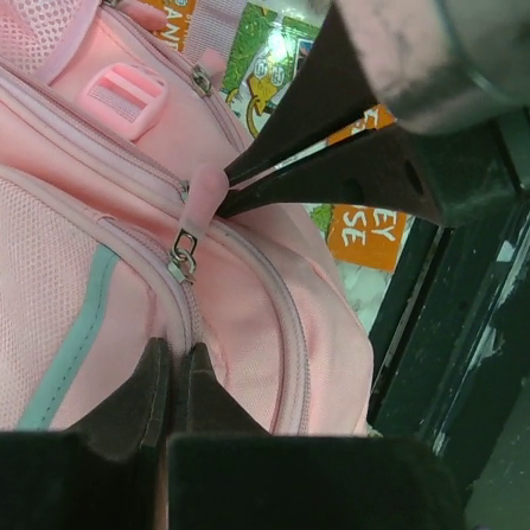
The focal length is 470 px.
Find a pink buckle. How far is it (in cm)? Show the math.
Location: (127, 95)
Endpoints: (97, 75), (157, 119)
Size in pixels = sqrt((157 - 97)^2 + (119 - 75)^2) = 74 px
True size ≈ 3.2 cm
Depth = focal length * true size / size in pixels = 470 * 3.2 / 74 = 20.3 cm
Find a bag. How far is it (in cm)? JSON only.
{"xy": [48, 263], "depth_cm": 16.0}
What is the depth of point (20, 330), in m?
0.16
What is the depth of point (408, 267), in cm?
35.1
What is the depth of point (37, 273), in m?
0.16
